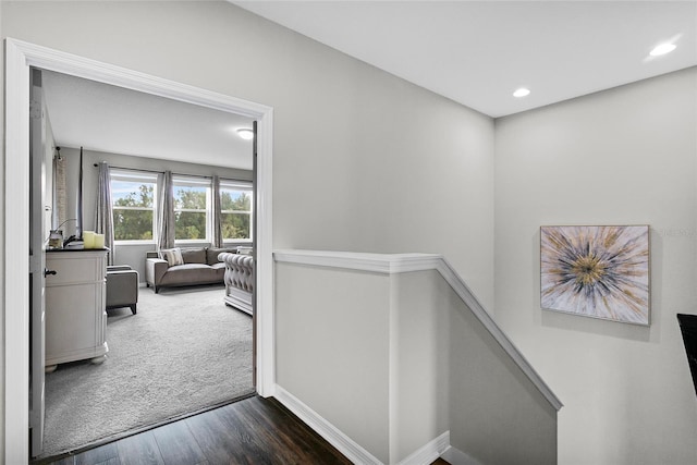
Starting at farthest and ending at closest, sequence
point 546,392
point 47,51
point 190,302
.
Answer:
point 190,302, point 546,392, point 47,51

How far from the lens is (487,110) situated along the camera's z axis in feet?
13.6

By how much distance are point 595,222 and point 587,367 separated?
153cm

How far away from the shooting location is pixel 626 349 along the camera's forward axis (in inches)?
132

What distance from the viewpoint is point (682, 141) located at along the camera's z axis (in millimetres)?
3068

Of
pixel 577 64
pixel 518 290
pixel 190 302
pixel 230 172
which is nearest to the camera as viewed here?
pixel 577 64

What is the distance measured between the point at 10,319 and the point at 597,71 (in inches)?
177

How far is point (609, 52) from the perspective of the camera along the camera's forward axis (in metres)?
2.78

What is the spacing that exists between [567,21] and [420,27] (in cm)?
102

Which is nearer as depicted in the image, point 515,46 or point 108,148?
point 515,46

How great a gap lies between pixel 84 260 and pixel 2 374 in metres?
1.48

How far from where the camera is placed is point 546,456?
2516 mm

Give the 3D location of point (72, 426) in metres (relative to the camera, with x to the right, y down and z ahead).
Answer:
(-1.56, 1.10, 1.92)

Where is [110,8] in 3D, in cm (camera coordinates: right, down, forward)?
(-125, -117, 178)

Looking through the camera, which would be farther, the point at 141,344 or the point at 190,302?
the point at 190,302

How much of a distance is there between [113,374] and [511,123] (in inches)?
192

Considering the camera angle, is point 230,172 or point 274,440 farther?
point 230,172

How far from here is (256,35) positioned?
2303 millimetres

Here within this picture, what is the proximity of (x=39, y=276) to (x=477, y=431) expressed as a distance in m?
2.38

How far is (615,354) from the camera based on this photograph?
3.41 m

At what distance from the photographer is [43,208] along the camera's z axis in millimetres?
1703

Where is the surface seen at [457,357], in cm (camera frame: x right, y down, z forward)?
(55, 63, 170)

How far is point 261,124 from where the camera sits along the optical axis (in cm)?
231
